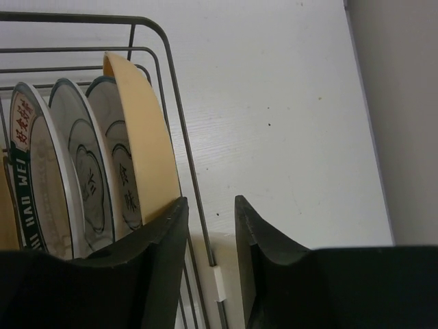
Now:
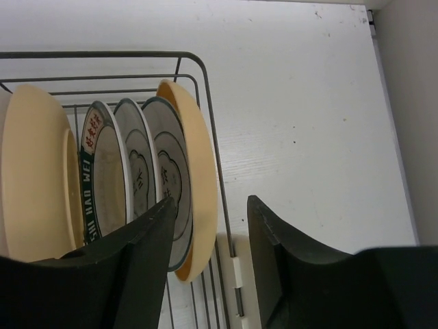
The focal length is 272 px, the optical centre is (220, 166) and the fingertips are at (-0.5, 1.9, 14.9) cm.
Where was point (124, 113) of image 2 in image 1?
[62, 98]
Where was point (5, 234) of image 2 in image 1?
out of view
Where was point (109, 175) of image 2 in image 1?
[52, 175]
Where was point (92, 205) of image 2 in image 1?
[33, 214]
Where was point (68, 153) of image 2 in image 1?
out of view
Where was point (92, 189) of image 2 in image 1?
[32, 194]
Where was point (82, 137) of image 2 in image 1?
[10, 130]
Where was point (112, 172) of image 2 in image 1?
[56, 172]
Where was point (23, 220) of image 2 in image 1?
out of view
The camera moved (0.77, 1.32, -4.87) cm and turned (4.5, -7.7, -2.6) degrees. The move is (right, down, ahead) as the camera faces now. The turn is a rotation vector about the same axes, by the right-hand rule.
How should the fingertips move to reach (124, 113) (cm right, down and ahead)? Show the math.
In image 1: (62, 98)
Lens distortion: small
With the camera's turn undone = (62, 98) rotated by (-4.5, 7.7, 2.6) degrees = (112, 118)
Parallax in x = 112 - 124 = -12 px
Pixels from centre = 112 - 220 = -108 px
Depth = (focal length * move right - pixels from centre * move ahead) / parallax = (272 * 0.77 - (-108) * (-4.87)) / (-12) = (209.44 - 525.96) / (-12) = -316.52 / (-12) = 26.4 cm
Right of the camera = (x - centre x) * depth / focal length = (124 - 220) * 26.4 / 272 = -9.3 cm
Down from the camera = (y - centre y) * depth / focal length = (113 - 166) * 26.4 / 272 = -5.1 cm
From the fingertips = (right, down, depth) - fingertips = (-9.3, -5.1, 26.4) - (-0.5, 1.9, 14.9) = (-8.8, -7.0, 11.5) cm
Between the fingers? no
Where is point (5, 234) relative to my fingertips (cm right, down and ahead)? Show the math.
In image 1: out of view, so can't triangulate
Estimated depth ~ 15.5 cm
Right of the camera ~ -12.4 cm
Down from the camera ~ 3.9 cm
From the fingertips = (right, down, depth) - fingertips = (-12.4, 3.9, 15.5) - (-0.5, 1.9, 14.9) = (-11.9, 2.0, 0.6) cm
Between the fingers? no
